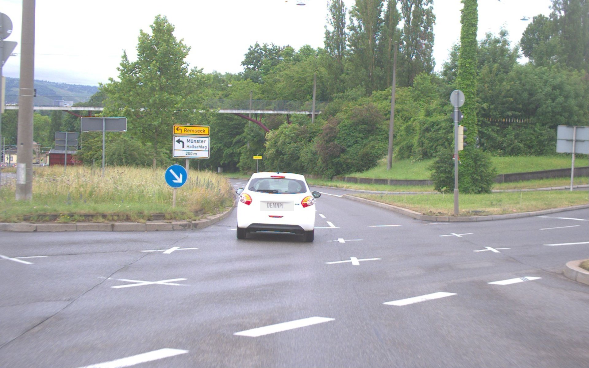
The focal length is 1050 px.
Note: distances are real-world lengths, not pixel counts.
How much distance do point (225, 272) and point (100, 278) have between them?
211cm

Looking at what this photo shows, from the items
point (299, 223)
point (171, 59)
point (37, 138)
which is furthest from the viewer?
point (171, 59)

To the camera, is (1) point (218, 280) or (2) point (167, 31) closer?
(1) point (218, 280)

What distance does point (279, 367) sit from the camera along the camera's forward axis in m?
8.23

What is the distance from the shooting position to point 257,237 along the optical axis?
23.4 metres

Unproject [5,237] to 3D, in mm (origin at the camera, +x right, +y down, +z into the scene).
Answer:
(-5290, 1045, 19375)

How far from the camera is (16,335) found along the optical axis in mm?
9339

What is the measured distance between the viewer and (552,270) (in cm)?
1804

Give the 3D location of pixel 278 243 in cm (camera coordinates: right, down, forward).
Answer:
(-29, 130, 2159)

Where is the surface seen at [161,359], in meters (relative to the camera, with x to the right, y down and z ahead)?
(-1.05, 1.43, 8.42)

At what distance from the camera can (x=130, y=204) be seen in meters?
26.7

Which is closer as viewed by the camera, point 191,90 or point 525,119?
point 191,90

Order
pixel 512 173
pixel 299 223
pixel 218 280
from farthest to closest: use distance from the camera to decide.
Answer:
pixel 512 173, pixel 299 223, pixel 218 280

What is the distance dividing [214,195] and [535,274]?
15.6 meters

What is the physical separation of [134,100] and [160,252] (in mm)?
49485

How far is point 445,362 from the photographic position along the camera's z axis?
8.70 metres

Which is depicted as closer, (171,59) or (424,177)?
(171,59)

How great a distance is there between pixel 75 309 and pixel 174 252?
7.49m

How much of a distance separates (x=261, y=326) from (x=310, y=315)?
103 centimetres

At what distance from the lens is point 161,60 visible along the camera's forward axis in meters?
66.7

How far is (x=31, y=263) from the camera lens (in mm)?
15608

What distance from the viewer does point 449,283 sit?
15064mm

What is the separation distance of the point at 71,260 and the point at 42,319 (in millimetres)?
5802
